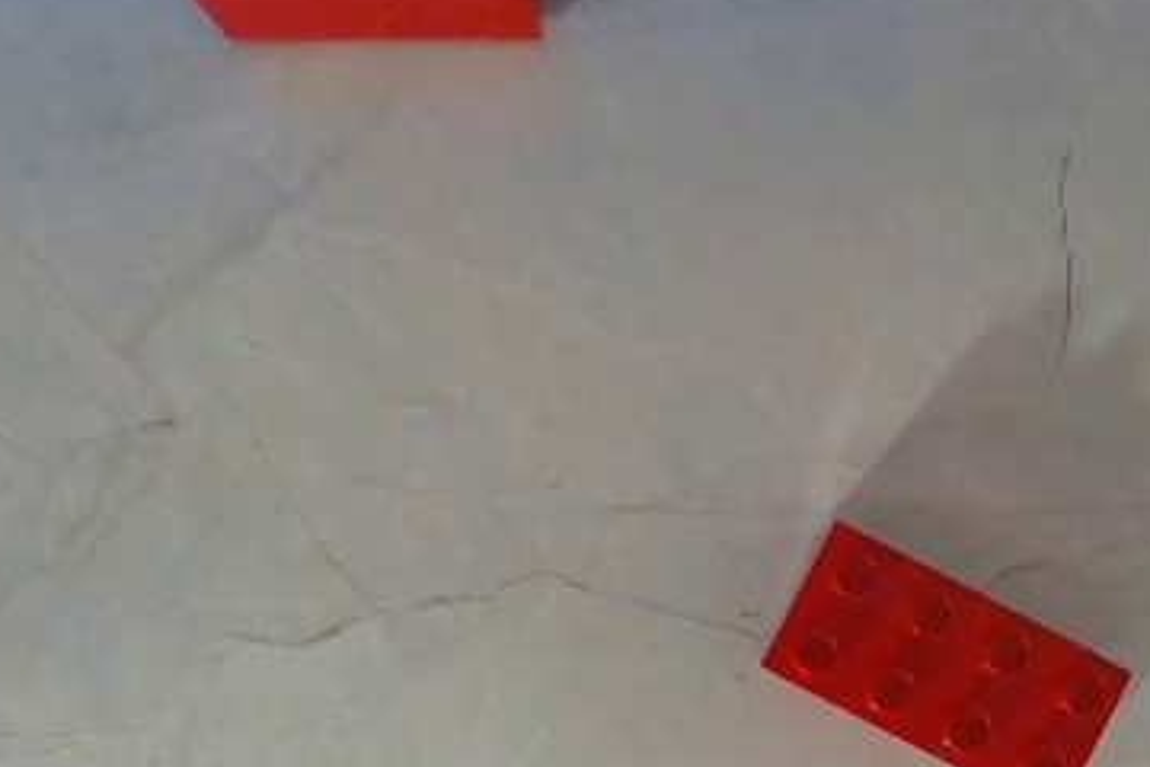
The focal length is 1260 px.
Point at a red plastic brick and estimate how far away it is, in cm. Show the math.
Location: (883, 637)
Edge pixels: (800, 594), (1093, 744)
Span in the image = √((1093 − 800)² + (744 − 594)²) = 329 px
Actual span ≈ 6.2 cm
Depth = focal length × actual span / span in the image = 1260 × 6.2 / 329 = 23.7 cm
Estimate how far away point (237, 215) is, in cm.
25.5
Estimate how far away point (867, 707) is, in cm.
23.4
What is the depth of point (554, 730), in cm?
25.6
